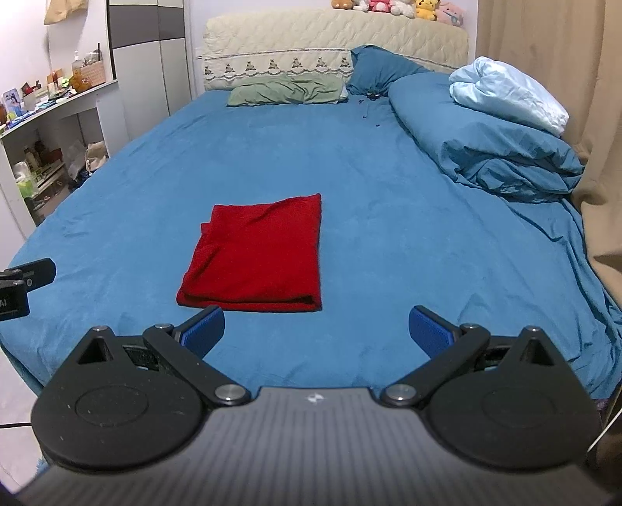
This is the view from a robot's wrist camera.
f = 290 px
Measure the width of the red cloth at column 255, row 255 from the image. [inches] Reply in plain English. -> The width across the red cloth at column 255, row 255 works out to 9.1 inches.
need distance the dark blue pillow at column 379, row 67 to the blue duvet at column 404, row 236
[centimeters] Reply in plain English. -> From the dark blue pillow at column 379, row 67 to the blue duvet at column 404, row 236 it is 139.2 centimeters.
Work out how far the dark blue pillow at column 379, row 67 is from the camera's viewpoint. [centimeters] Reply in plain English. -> The dark blue pillow at column 379, row 67 lies at roughly 146.8 centimeters from the camera.
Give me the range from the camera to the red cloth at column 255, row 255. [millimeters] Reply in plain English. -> The red cloth at column 255, row 255 lies at roughly 514 millimeters from the camera.
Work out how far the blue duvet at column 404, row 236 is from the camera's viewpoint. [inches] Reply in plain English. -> Looking through the camera, the blue duvet at column 404, row 236 is about 22.5 inches away.
